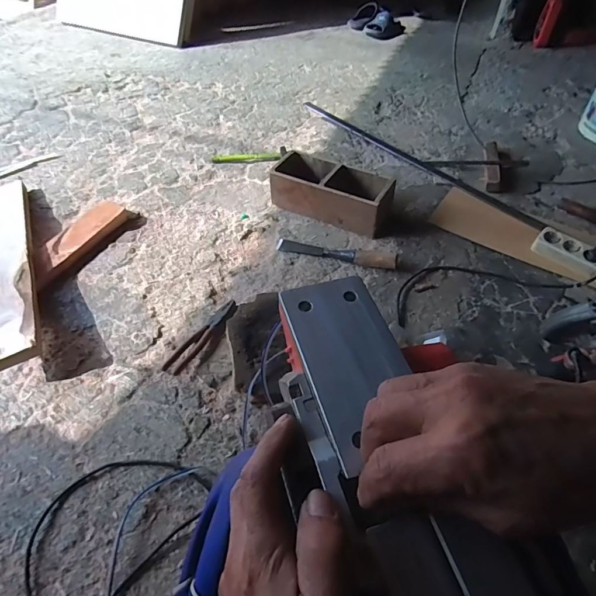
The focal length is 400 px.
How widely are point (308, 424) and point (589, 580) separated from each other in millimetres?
534

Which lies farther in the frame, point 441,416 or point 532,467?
point 441,416

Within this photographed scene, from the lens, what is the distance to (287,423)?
0.868 feet

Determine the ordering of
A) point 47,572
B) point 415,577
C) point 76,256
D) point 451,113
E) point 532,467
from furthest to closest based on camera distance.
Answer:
point 451,113, point 76,256, point 47,572, point 415,577, point 532,467

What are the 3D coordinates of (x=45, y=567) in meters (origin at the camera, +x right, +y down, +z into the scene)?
(-0.349, 0.372, 0.553)

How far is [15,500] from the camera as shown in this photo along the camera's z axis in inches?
24.07

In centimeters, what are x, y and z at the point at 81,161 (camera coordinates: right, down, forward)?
(-66.9, -42.1, 123.5)

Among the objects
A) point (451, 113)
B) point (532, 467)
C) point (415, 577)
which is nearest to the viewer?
point (532, 467)

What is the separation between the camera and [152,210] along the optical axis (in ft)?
3.56

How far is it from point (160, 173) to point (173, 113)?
386 mm

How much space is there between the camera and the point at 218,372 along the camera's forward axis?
0.75m

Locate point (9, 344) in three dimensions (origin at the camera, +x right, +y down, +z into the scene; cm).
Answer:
(-51.4, 8.3, 71.2)

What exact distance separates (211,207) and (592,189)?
1055 millimetres

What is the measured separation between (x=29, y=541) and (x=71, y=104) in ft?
4.87

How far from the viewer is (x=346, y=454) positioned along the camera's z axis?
0.26 metres

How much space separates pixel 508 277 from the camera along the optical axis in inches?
35.59

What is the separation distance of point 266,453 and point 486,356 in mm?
646

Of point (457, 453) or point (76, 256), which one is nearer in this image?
point (457, 453)

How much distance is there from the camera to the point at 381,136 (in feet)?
4.35

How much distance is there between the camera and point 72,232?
97.3 centimetres

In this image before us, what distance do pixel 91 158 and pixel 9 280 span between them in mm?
586

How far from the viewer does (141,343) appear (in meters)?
0.81

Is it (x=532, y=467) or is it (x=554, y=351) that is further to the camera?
(x=554, y=351)
